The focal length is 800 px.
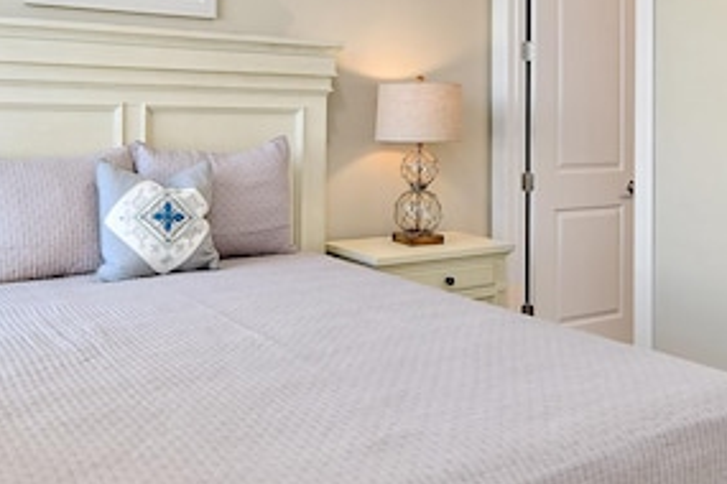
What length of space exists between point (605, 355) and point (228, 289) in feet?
3.31

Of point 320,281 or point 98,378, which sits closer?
point 98,378

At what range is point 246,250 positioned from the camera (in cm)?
272

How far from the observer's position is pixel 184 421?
126cm

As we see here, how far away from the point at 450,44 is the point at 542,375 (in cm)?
236

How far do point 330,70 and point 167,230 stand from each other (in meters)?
1.08

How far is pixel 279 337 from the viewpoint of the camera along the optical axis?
172cm

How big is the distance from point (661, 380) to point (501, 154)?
2.33 m

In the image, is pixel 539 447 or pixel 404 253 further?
pixel 404 253

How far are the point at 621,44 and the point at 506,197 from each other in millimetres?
981

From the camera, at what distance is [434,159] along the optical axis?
3.55 metres

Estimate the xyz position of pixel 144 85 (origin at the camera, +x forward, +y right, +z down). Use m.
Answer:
(2.72, -0.76, -0.55)

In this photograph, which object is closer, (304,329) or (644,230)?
(304,329)

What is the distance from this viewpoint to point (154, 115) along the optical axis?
2.77 m

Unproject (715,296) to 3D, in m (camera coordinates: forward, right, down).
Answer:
(2.83, 1.22, 0.18)

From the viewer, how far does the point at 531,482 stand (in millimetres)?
1132

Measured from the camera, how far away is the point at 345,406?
133cm

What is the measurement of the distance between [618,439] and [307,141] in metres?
2.07

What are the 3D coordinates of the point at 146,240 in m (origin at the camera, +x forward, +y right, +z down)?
(2.32, -0.62, -0.01)

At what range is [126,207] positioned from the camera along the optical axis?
7.68 ft

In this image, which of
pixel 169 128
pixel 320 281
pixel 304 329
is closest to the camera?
pixel 304 329

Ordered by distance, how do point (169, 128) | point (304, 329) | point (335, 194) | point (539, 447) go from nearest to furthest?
point (539, 447) → point (304, 329) → point (169, 128) → point (335, 194)

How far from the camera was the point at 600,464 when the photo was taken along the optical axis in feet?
3.95
